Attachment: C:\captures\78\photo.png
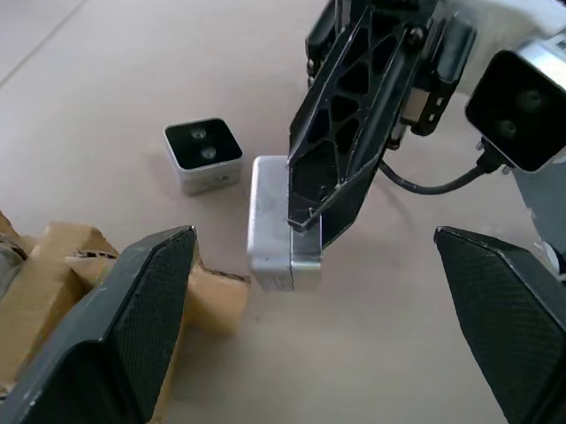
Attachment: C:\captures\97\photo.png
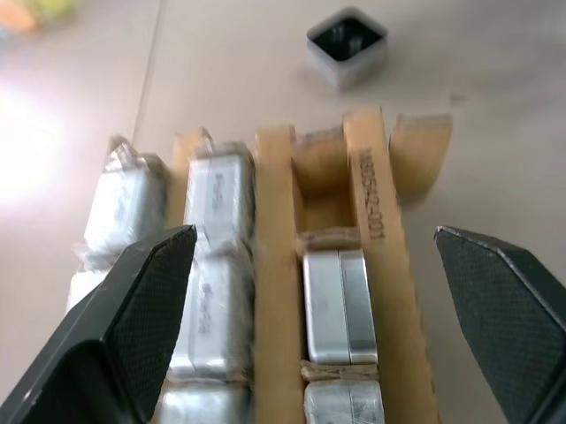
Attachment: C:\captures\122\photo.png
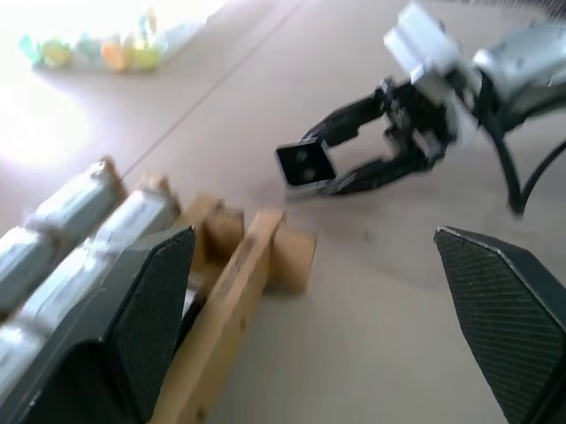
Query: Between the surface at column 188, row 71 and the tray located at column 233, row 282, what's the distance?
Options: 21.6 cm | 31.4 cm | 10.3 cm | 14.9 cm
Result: 31.4 cm
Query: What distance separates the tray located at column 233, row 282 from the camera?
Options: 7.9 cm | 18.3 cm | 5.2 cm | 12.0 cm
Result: 18.3 cm
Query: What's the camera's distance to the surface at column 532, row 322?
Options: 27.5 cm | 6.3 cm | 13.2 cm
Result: 6.3 cm
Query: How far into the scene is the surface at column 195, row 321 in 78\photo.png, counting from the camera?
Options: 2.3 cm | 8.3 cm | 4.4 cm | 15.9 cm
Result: 15.9 cm
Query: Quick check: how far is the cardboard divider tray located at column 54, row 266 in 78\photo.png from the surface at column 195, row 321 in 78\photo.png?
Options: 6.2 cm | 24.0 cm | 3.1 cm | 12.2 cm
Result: 6.2 cm
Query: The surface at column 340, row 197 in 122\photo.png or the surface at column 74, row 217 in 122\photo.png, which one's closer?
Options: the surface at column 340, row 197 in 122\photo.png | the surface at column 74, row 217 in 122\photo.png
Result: the surface at column 74, row 217 in 122\photo.png
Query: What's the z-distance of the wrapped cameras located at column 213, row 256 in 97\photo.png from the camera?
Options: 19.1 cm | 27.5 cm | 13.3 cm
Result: 13.3 cm
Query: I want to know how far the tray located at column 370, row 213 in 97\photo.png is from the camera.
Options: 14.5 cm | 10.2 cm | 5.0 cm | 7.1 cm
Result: 14.5 cm
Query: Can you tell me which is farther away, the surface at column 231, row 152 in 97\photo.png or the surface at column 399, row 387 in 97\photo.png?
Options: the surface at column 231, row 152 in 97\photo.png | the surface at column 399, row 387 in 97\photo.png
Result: the surface at column 231, row 152 in 97\photo.png
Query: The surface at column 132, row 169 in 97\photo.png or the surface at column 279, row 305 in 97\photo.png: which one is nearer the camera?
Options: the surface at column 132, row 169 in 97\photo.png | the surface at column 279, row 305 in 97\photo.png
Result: the surface at column 279, row 305 in 97\photo.png
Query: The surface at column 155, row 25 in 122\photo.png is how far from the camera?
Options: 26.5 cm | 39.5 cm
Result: 39.5 cm
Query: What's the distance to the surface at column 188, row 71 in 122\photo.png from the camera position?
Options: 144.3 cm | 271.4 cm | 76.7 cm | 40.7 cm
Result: 40.7 cm
